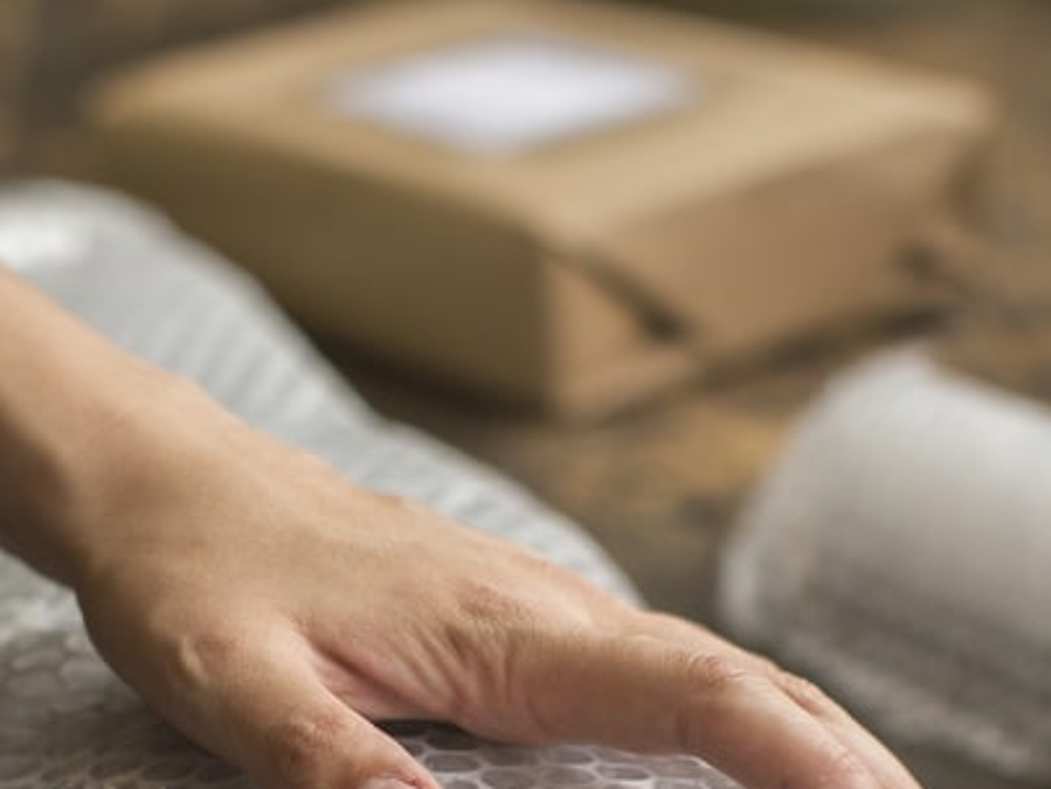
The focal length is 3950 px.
Let me know the depth of the cardboard box @ <548, 182>. Use meters. Answer in JSON.
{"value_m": 1.45}
